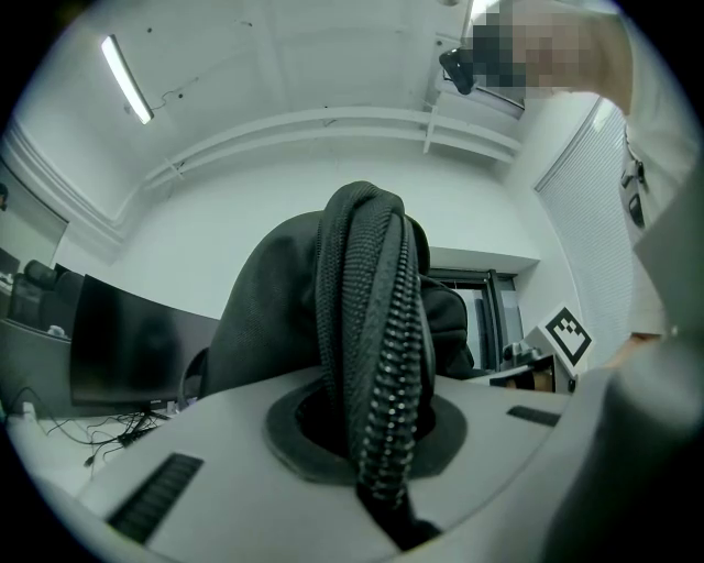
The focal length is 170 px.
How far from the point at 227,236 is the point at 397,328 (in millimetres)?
1490

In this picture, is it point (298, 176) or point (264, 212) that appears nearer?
point (264, 212)

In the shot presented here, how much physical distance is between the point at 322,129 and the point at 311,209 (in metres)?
0.757

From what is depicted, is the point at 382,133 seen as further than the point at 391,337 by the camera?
Yes

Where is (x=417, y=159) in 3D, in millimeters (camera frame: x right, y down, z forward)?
(621, -1189, 1365)

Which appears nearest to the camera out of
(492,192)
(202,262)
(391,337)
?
(391,337)

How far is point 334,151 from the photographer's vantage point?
4.683 feet

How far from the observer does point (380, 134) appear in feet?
3.669

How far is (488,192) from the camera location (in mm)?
1218

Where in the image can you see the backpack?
(369, 353)

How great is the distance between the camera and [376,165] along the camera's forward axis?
1.322 m

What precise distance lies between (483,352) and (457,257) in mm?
768

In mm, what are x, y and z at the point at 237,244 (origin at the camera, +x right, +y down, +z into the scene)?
(-862, -265, 1060)

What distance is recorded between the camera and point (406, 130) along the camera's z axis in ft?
3.491

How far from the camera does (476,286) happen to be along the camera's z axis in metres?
1.172

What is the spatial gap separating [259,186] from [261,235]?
2.065 feet

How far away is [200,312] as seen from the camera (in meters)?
0.892

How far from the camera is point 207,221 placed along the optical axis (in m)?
1.177
